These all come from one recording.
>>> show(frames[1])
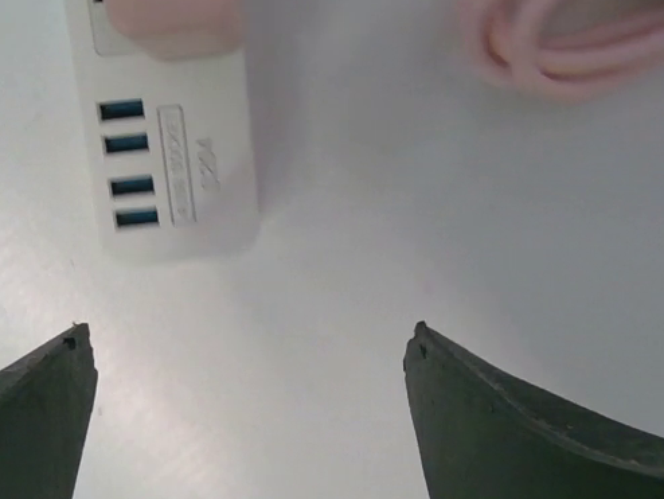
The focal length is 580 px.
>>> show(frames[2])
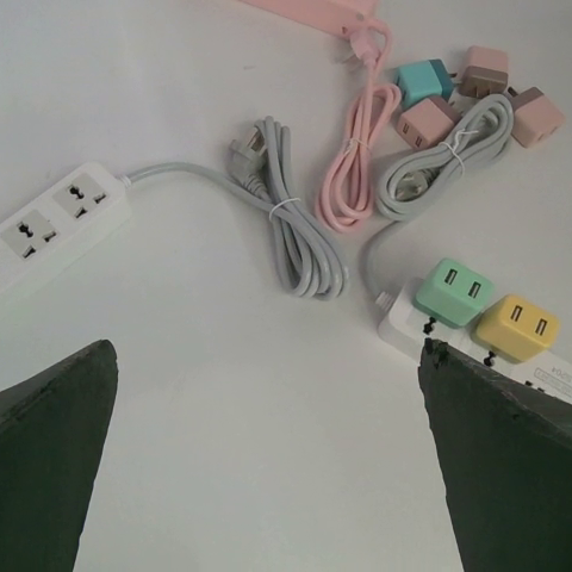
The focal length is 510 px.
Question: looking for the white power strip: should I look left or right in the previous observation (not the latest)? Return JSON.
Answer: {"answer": "left"}

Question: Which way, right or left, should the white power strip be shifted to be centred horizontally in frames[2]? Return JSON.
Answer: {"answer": "right"}

